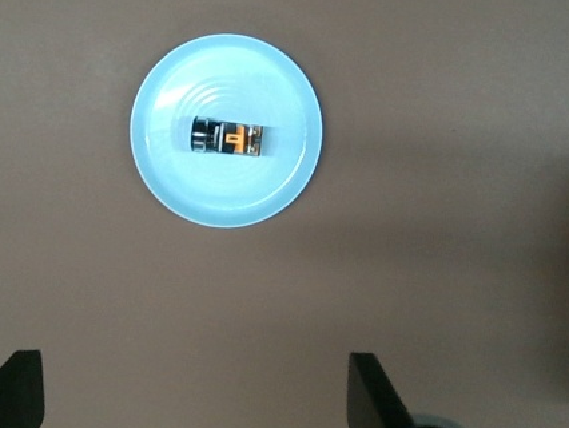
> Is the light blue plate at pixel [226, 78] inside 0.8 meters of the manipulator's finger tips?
yes
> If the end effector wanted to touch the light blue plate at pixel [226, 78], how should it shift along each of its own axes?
right: 0.008 meters, then up: 0.135 meters, then forward: 0.353 meters
